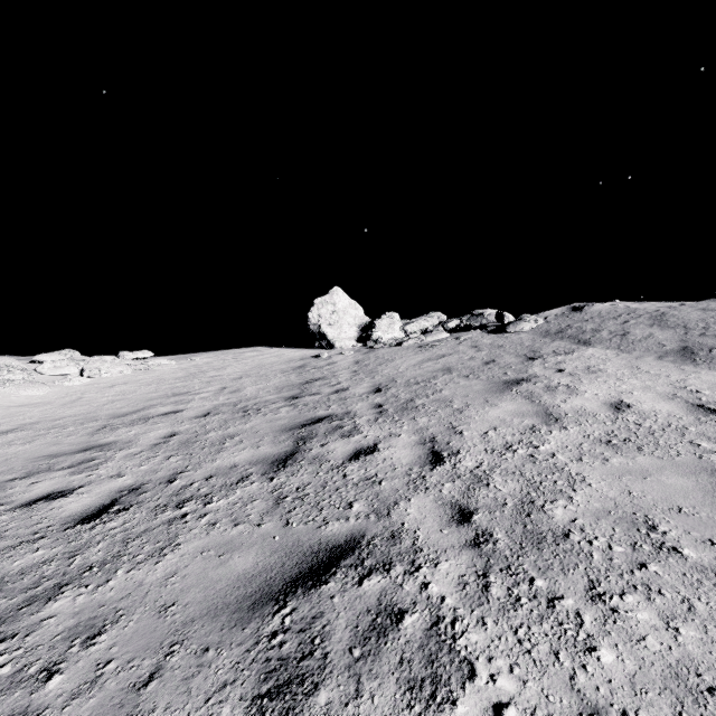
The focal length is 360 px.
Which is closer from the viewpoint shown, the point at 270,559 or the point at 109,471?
the point at 270,559

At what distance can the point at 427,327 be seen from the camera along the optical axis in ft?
54.9

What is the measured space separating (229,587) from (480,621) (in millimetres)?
1770

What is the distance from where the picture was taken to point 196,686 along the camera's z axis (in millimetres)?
1909

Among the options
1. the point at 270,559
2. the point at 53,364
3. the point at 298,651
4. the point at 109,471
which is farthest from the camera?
the point at 53,364

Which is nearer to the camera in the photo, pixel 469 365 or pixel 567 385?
pixel 567 385

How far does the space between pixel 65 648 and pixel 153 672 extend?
75 cm

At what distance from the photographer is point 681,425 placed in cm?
481

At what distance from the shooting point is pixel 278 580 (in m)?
2.69

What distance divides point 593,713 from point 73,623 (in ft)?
10.4

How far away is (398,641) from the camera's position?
207cm

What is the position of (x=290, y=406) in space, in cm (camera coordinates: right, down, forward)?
(-156, 112, 824)

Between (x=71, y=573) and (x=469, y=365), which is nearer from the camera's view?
(x=71, y=573)

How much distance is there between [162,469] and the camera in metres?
5.36

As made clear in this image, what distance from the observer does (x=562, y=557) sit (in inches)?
104

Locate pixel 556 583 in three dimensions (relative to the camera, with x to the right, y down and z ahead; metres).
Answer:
(1.34, 1.52, 2.41)

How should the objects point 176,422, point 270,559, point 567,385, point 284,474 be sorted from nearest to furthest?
point 270,559 → point 284,474 → point 567,385 → point 176,422

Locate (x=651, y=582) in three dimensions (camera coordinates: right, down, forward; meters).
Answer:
(1.90, 1.46, 2.32)

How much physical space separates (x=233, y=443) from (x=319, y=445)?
163cm

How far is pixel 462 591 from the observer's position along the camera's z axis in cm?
241

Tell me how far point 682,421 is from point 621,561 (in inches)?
141

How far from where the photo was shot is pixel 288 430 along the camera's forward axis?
6.52 meters

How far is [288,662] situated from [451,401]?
5.54 metres
